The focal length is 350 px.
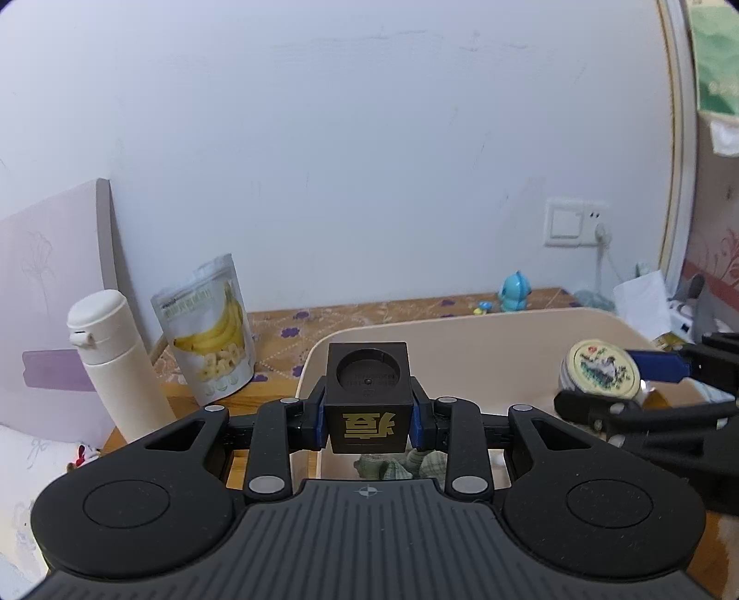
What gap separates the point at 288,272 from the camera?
0.56 metres

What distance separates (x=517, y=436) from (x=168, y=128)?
1.953ft

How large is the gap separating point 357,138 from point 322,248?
0.603ft

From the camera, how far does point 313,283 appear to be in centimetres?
57.6

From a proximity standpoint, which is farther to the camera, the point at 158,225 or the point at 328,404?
the point at 158,225

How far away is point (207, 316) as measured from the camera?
0.36 metres

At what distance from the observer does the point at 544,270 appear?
1.981 ft

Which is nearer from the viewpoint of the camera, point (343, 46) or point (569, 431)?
point (569, 431)

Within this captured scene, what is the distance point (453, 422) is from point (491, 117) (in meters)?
0.54

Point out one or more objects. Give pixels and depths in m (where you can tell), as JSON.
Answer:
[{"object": "banana snack pouch", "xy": [208, 333], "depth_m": 0.362}, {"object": "beige bin", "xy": [462, 333], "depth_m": 0.298}, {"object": "black cube", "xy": [368, 406], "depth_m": 0.112}, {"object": "tin", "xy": [601, 367]}, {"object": "white bottle", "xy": [111, 356], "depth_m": 0.223}]

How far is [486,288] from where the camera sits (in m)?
0.61

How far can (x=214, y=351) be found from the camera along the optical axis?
367 mm

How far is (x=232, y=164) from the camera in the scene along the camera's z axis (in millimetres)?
477

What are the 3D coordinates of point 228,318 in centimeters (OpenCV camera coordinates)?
(-16.5, 1.9, 38.5)

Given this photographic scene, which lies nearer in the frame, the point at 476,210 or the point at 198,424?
the point at 198,424

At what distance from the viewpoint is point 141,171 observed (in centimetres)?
45.7

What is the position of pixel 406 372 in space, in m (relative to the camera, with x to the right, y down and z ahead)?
(0.014, 0.025, 0.123)

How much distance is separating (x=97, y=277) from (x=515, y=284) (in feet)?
2.25
